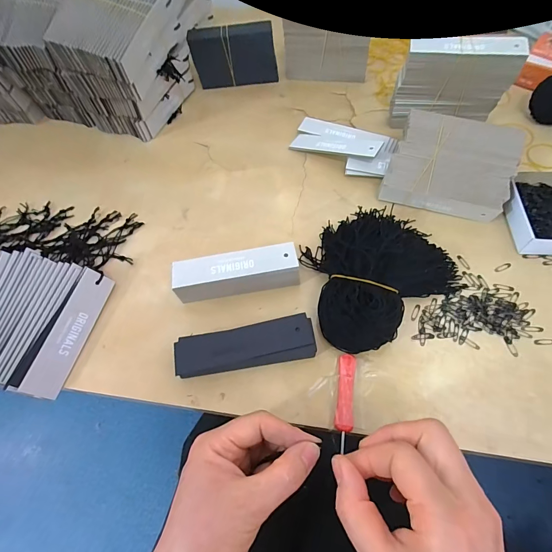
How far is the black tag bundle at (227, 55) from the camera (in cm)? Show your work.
Opposite edges: (192, 59), (275, 51)
Physical span ≈ 13.3 cm
Span in pixels = √((275 - 192)² + (59 - 51)²) = 83 px
Focal length ≈ 330 px
Distance from the camera = focal length · physical span / span in pixels = 330 · 13.3 / 83 = 52.9 cm
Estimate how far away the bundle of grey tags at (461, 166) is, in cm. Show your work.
Opposite edges: (393, 154), (512, 179)
Physical span ≈ 14.4 cm
Span in pixels = √((512 - 393)² + (179 - 154)²) = 122 px
Distance from the camera = focal length · physical span / span in pixels = 330 · 14.4 / 122 = 39.0 cm
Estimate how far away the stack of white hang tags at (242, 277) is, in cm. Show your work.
Opposite edges: (171, 285), (299, 263)
Physical span ≈ 13.6 cm
Span in pixels = √((299 - 171)² + (285 - 263)²) = 130 px
Distance from the camera = focal length · physical span / span in pixels = 330 · 13.6 / 130 = 34.5 cm
